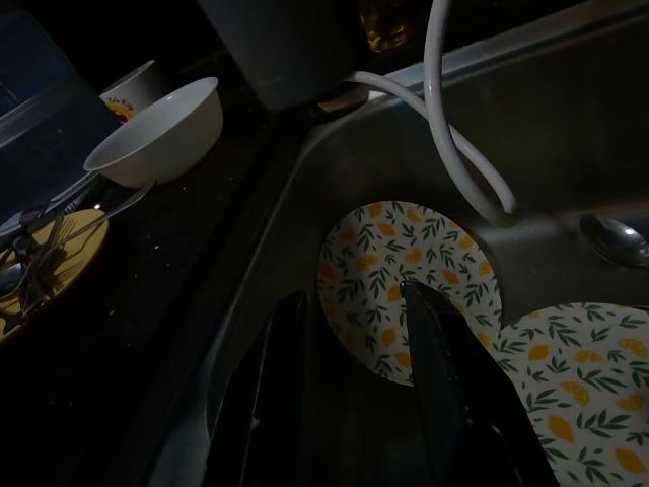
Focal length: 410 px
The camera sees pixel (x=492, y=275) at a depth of 0.394 m.
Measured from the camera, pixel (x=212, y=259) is 0.270 m away.
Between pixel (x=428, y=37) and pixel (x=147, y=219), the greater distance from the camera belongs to pixel (x=147, y=219).
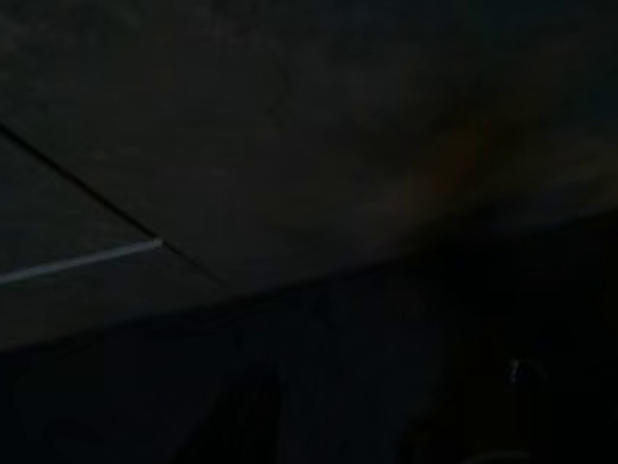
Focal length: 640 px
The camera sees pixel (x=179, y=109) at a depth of 0.197 m.
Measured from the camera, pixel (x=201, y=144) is 0.225 m away.
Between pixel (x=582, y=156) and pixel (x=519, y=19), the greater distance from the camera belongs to pixel (x=582, y=156).
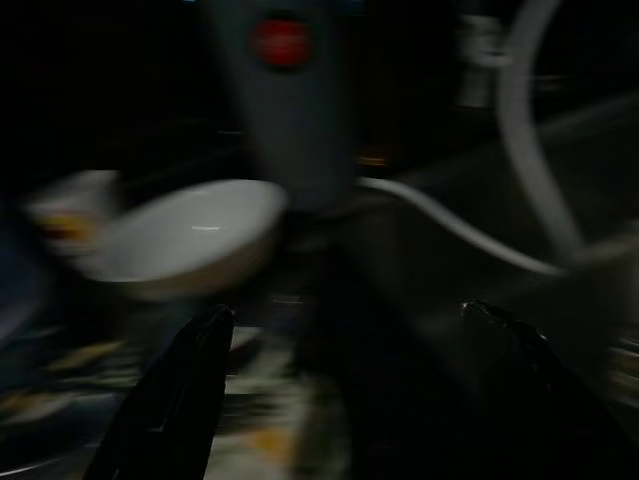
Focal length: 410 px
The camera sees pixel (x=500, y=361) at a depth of 0.088 m.
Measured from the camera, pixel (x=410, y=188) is 0.439 m away.
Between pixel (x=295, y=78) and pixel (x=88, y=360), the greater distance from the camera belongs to pixel (x=295, y=78).
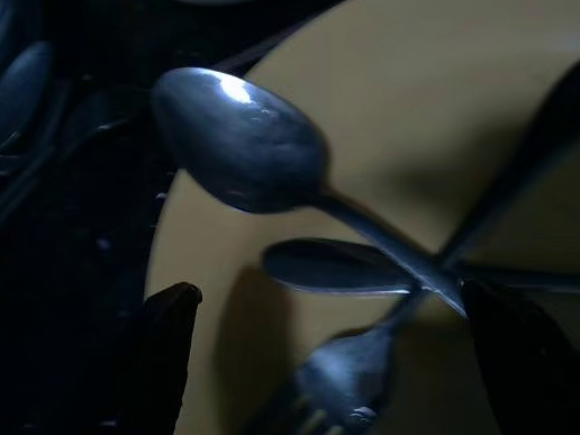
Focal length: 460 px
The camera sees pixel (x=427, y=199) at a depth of 0.128 m.
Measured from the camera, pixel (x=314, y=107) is 0.140 m away.
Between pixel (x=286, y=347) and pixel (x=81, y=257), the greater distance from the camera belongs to pixel (x=81, y=257).
